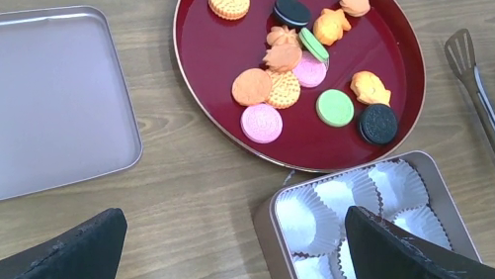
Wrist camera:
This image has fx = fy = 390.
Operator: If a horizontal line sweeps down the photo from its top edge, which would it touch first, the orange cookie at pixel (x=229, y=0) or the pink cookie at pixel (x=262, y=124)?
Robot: the orange cookie
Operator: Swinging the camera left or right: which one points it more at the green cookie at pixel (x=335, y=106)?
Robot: right
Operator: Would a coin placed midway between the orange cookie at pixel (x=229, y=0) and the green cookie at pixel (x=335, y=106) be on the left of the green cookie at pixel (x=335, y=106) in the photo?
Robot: yes
